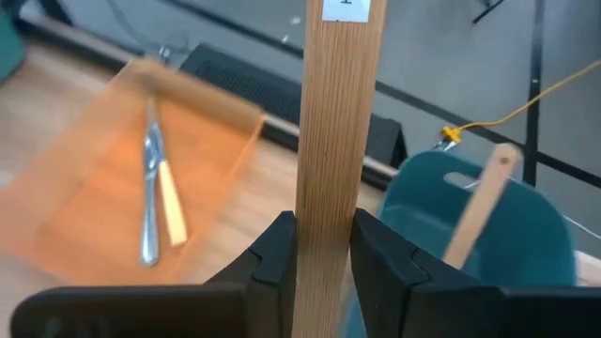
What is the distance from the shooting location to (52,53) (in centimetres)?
44.5

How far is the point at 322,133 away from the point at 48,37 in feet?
1.81

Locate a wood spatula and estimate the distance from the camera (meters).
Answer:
(339, 112), 0.087 meters

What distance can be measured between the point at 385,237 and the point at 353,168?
2.2 centimetres

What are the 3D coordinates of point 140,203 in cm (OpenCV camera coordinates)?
(-19.4, 4.1, 37.3)

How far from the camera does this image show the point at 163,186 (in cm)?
37.2

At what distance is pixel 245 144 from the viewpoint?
1.399ft

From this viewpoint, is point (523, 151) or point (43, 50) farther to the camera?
point (523, 151)

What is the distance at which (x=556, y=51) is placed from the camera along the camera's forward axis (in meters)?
2.00

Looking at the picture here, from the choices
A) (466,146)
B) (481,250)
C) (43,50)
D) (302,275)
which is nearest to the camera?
(302,275)

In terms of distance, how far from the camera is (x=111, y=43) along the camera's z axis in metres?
0.46

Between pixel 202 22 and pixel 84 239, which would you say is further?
pixel 202 22

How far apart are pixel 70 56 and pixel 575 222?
6.581 feet

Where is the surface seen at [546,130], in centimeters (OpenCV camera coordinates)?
(139.5, -22.5, 169.5)

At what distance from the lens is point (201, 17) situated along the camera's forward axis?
1.70 meters

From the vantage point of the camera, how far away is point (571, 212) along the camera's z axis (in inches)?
58.34

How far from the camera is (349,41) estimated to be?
0.260 ft

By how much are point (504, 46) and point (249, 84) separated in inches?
79.74
